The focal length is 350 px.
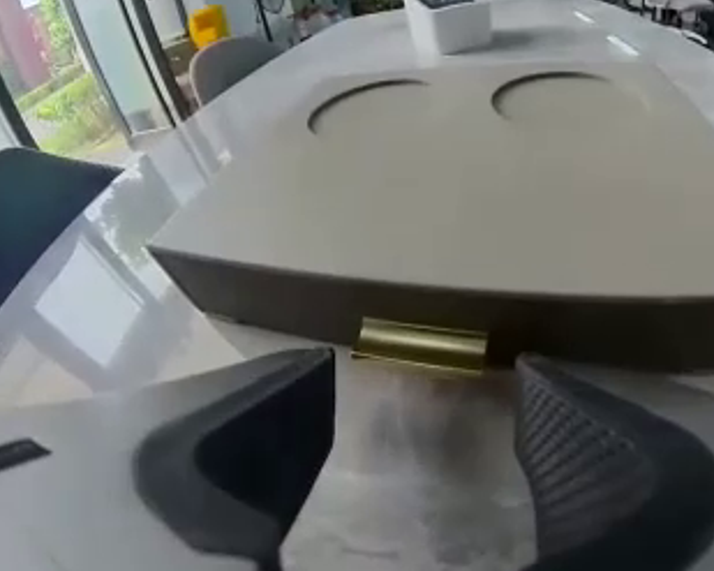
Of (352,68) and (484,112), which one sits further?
(352,68)

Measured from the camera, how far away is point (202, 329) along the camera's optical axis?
0.176 meters

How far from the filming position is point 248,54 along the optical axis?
0.582 m

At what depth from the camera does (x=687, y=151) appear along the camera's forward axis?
0.288ft

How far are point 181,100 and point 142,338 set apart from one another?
2.382m

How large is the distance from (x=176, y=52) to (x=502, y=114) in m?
2.838

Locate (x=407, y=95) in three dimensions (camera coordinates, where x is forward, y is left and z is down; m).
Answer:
(0.176, -0.026, -0.107)

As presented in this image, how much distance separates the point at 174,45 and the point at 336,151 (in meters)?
2.832

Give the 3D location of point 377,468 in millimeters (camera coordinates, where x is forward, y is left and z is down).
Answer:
(121, -5, 64)

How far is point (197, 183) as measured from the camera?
0.284m

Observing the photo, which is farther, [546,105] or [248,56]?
[248,56]

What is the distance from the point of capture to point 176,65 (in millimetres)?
2087

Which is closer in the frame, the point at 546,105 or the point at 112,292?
the point at 546,105

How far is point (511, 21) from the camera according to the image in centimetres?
41.2

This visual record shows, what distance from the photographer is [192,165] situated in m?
0.312

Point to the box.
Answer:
[495,202]

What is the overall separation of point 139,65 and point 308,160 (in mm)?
2523

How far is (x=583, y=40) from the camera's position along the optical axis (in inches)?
11.68
